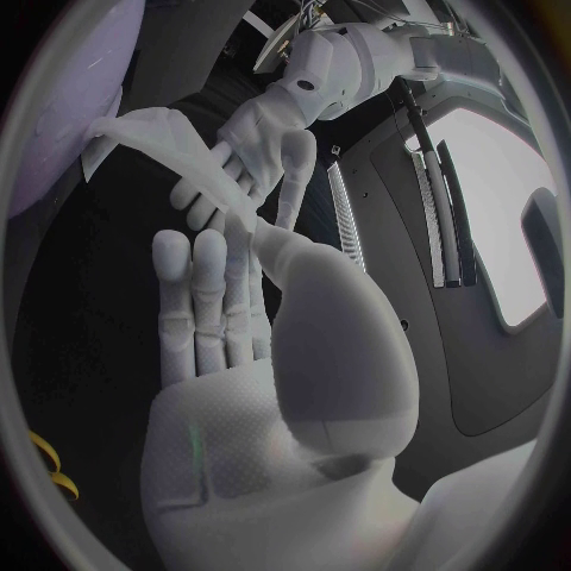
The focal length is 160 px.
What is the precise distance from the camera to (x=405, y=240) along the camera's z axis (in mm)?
1204

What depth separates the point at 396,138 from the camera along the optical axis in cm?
142.9

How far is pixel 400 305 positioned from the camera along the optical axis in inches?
44.21

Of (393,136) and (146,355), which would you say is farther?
(393,136)

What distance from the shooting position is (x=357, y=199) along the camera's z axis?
1.834 metres

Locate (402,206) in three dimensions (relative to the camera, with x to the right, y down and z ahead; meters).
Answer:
(1.235, -0.641, 1.276)

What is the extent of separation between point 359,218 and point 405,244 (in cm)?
65.9

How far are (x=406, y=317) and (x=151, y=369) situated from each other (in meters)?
1.572

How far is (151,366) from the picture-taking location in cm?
37.7

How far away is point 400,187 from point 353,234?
2.297 ft

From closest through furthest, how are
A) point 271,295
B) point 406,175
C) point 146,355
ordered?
point 146,355 < point 271,295 < point 406,175

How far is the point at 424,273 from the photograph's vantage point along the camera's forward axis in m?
1.002

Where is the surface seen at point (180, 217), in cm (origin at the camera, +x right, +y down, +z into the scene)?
(-40.2, -21.9, 54.5)

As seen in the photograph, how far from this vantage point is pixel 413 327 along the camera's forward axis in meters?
0.988

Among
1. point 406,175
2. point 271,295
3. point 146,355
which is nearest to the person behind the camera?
point 146,355

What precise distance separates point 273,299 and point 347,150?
267.2cm

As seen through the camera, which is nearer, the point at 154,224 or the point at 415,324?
the point at 154,224

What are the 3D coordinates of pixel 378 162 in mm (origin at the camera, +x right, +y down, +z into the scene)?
(1280, -1286, 1630)

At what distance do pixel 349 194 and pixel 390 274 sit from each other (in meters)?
1.187

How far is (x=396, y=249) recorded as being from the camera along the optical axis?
1.262 meters

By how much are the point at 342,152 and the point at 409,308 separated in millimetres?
2373

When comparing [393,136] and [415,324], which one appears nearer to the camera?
[415,324]

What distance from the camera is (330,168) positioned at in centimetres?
249.8
